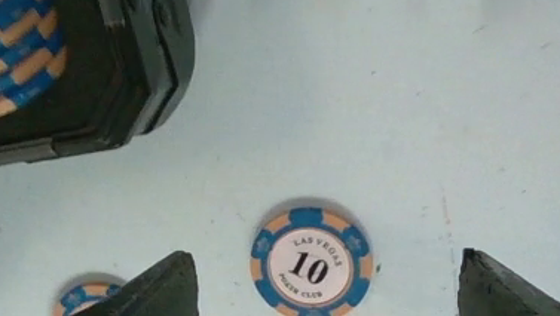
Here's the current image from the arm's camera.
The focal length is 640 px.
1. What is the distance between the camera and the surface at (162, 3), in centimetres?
The surface at (162, 3) sits about 16.8 centimetres away.
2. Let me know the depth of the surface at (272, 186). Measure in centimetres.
Roughly 20.4 centimetres.
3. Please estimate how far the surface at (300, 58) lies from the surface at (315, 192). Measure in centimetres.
Around 4.2 centimetres.
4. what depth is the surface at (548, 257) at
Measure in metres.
Depth: 0.193 metres.
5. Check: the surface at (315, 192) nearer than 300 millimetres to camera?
Yes
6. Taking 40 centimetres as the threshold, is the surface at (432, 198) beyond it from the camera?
No
